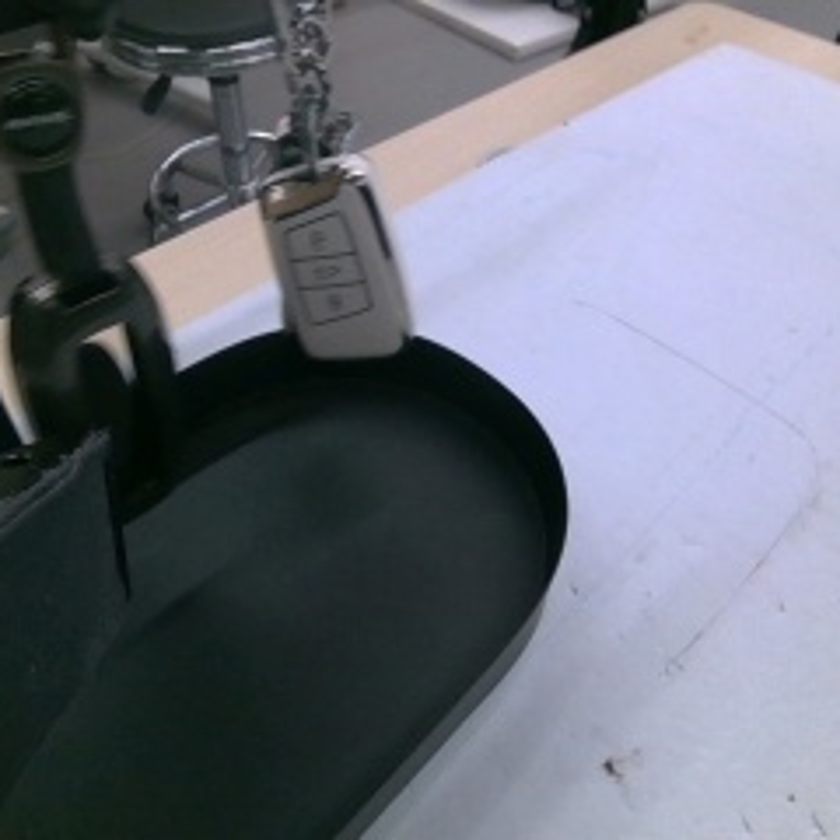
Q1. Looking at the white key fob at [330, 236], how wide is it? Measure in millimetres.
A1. About 36 mm

